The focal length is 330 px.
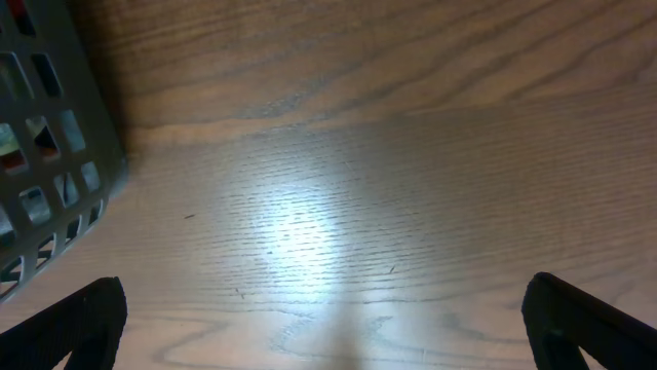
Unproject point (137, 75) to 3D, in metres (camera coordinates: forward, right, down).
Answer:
(0.251, -0.143, -0.082)

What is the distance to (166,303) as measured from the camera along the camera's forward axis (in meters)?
0.33

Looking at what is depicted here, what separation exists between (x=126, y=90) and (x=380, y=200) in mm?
215

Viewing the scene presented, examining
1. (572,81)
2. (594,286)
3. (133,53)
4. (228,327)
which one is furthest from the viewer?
(228,327)

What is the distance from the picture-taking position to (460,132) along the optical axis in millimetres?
237

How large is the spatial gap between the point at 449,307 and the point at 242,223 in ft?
0.64

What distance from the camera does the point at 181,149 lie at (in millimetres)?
269

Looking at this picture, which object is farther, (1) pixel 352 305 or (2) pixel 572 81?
(1) pixel 352 305

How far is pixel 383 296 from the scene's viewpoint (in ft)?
0.98

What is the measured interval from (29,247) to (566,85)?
0.34m

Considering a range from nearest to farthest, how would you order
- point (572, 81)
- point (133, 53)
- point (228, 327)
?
1. point (572, 81)
2. point (133, 53)
3. point (228, 327)

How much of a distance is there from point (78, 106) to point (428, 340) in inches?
13.49

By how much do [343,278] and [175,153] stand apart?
0.583ft

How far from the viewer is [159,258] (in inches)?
12.35

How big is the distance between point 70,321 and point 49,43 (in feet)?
0.71

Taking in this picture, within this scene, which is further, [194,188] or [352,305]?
[352,305]

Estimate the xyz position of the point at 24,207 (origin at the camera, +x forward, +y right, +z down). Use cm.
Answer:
(17.7, -16.2, 1.3)

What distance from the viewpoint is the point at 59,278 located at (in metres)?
0.34

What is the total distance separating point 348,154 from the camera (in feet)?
0.83

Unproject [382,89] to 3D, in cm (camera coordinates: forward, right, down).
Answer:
(23.3, 4.0, -6.6)

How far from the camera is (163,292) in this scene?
329 millimetres

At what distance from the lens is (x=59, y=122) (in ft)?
0.68

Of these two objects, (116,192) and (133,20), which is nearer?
(133,20)
